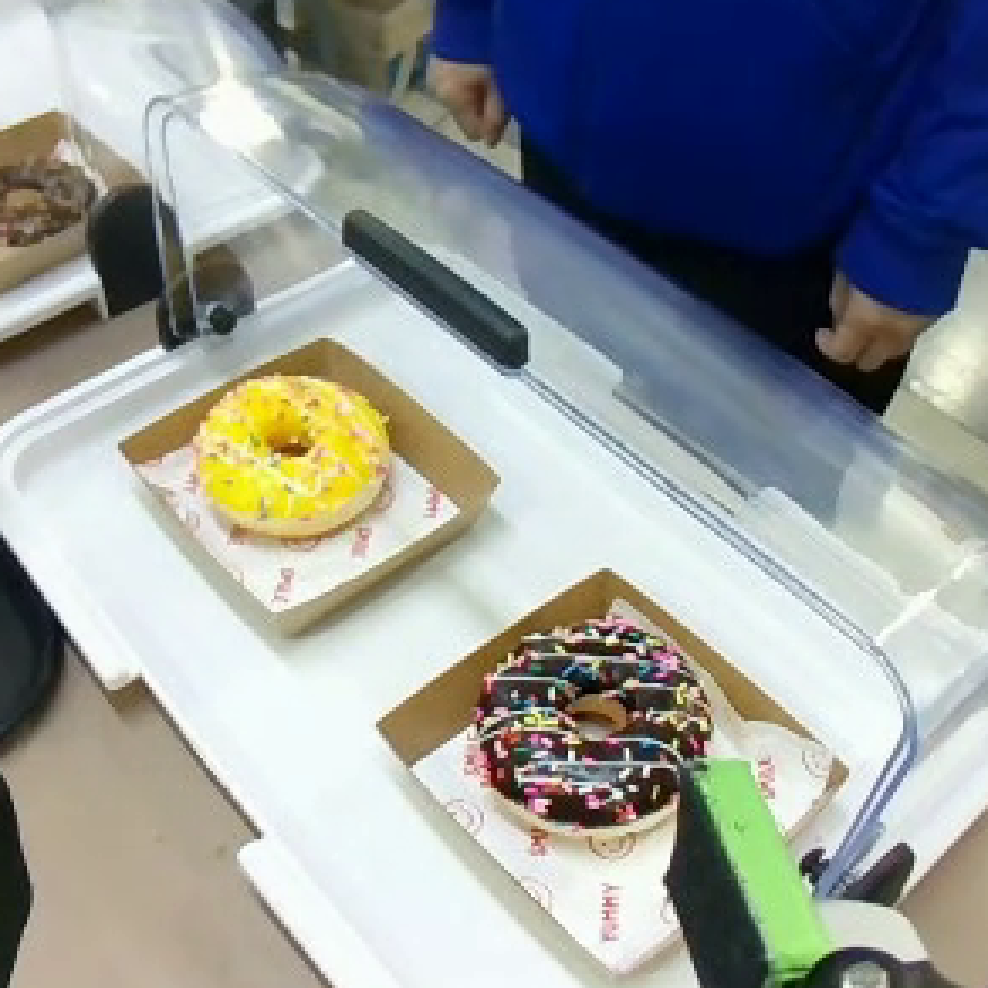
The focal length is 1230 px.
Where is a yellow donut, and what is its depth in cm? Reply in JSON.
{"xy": [292, 448], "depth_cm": 59.6}
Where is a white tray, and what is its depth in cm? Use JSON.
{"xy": [441, 959], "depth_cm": 42.9}
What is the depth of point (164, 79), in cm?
60.2
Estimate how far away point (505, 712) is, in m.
0.469
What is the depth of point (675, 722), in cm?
46.3
